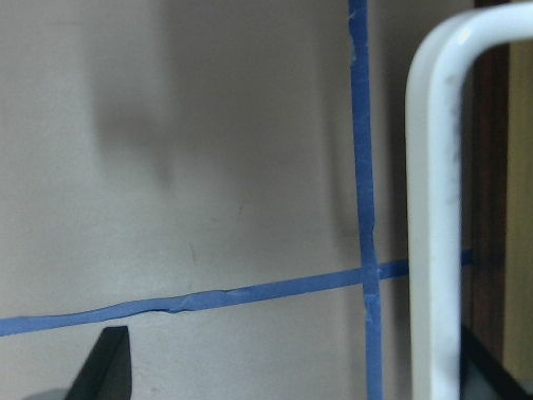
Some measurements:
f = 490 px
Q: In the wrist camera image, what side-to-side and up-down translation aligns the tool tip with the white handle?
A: 5.7 cm to the right, 9.1 cm up
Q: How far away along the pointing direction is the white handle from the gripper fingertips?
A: Around 1.6 cm
